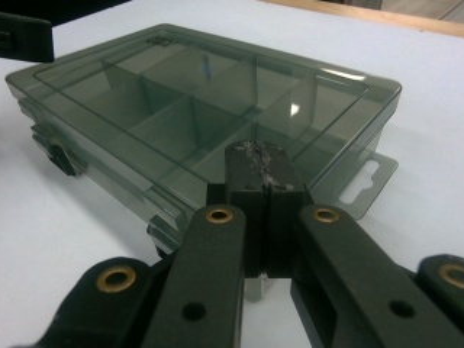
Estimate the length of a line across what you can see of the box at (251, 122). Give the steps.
Actual span ≈ 20.5 cm
Edges: (51, 158), (398, 96)
Span in the image = √((398 − 51)² + (158 − 96)²) = 352 px
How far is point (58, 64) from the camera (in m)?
0.219
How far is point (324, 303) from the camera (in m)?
0.069
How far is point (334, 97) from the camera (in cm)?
18.6
